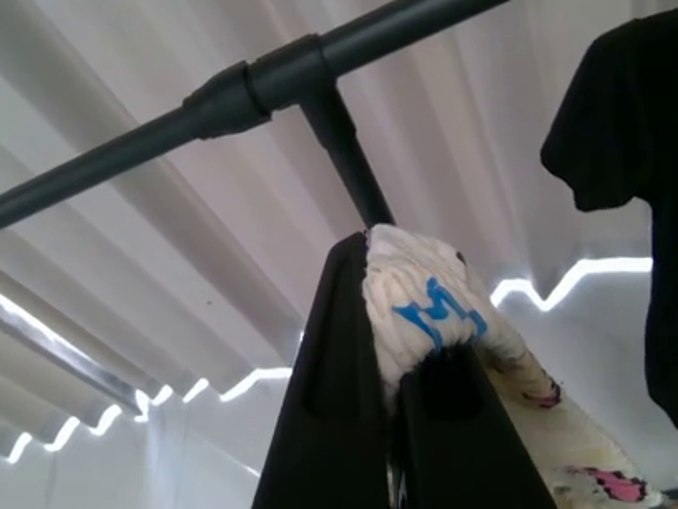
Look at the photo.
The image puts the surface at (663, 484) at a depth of 1.08 meters.
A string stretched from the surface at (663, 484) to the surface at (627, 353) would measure 0.29 meters.
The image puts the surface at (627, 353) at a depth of 1.25 meters.
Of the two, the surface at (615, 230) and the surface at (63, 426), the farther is the surface at (63, 426).
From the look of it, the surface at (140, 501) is 1.48 meters from the camera.
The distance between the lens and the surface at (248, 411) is 1.52 meters.
